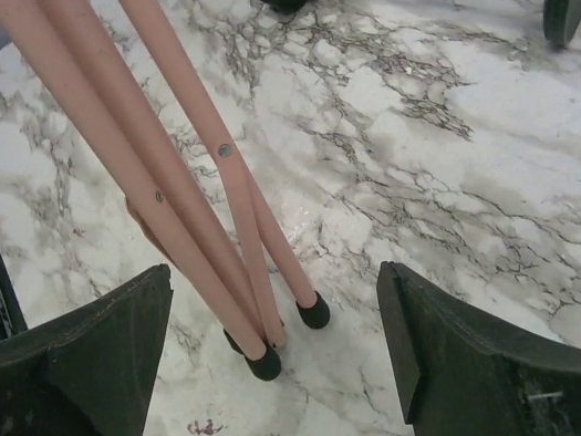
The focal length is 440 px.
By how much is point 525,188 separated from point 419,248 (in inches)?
3.42

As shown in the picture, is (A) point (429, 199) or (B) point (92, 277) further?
(B) point (92, 277)

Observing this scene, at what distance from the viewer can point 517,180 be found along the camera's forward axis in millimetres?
311

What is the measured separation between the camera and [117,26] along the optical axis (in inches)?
21.14

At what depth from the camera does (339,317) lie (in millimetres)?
302

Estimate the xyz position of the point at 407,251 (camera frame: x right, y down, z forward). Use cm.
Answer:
(8.4, 2.4, 31.0)

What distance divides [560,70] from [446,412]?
13.77 inches

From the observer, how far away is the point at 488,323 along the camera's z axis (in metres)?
0.089

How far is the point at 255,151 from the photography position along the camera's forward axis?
388mm

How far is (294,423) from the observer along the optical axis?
0.917 feet

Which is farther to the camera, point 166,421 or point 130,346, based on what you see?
point 166,421

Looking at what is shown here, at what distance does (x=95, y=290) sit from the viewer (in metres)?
0.368

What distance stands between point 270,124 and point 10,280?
281 mm

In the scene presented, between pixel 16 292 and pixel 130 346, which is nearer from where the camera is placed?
pixel 130 346

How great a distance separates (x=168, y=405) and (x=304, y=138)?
23.7 cm

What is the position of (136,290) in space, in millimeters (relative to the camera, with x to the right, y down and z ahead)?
(-42, 20, 120)

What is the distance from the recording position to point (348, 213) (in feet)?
1.103

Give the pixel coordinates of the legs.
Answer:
(236, 180)
